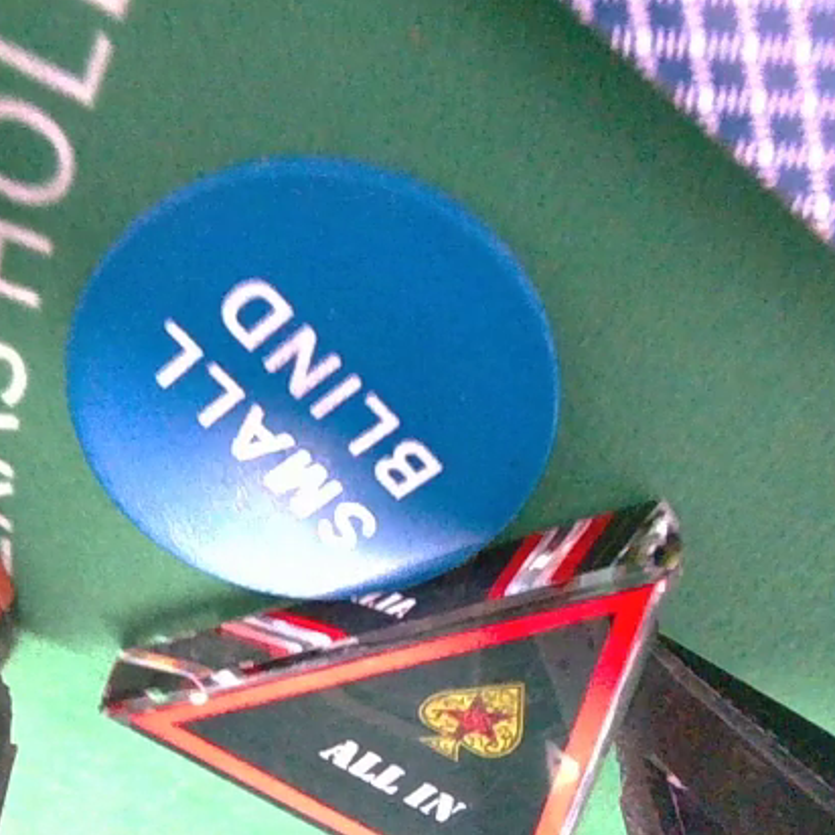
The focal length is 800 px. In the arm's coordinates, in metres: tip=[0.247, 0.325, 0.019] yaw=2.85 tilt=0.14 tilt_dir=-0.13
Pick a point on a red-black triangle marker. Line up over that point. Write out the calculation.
Red-black triangle marker: pixel (430, 720)
Spot straight below the gripper: (309, 681)
Error right in the image ≈ 0.014 m
Error up in the image ≈ 0.001 m
Image right, in the arm's axes = (cos(yaw), sin(yaw)) = (cos(2.85), sin(2.85)) = (-0.958, 0.287)
Image up, in the arm's axes = (-sin(yaw), cos(yaw)) = (-0.287, -0.958)
Move = error right × image right + error up × image up = 0.014 × (-0.958, 0.287) + 0.001 × (-0.287, -0.958) = (-0.014, 0.003) m
Goal = tip + move = (0.247, 0.325) + (-0.014, 0.003) = (0.233, 0.328) m
Length of the move = √((-0.014)² + 0.003²) = 0.014 m
Lined up before moving (within 0.02 m)? 0.014 < 0.02, so yes
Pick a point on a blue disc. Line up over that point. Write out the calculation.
Blue disc: pixel (313, 373)
Spot straight below the gripper: (309, 681)
Error right in the image ≈ 0.001 m
Error up in the image ≈ 0.042 m
Image right, in the arm's axes = (cos(yaw), sin(yaw)) = (cos(2.85), sin(2.85)) = (-0.958, 0.287)
Image up, in the arm's axes = (-sin(yaw), cos(yaw)) = (-0.287, -0.958)
Move = error right × image right + error up × image up = 0.001 × (-0.958, 0.287) + 0.042 × (-0.287, -0.958) = (-0.013, -0.040) m
Goal = tip + move = (0.247, 0.325) + (-0.013, -0.040) = (0.234, 0.285) m
Length of the move = √((-0.013)² + (-0.040)²) = 0.042 m
Lined up before moving (within 0.02 m)? 0.042 ≥ 0.02, so no
